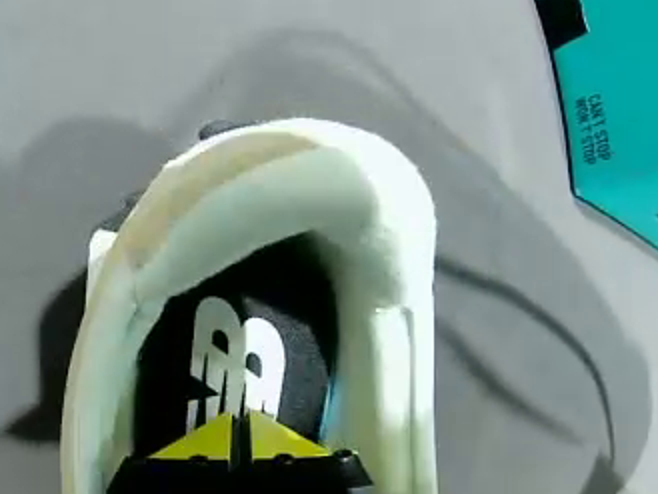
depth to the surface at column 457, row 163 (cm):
22.4
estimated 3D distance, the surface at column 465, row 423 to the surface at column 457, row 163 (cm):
13.9
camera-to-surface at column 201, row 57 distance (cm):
16.9
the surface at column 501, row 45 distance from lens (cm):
26.5
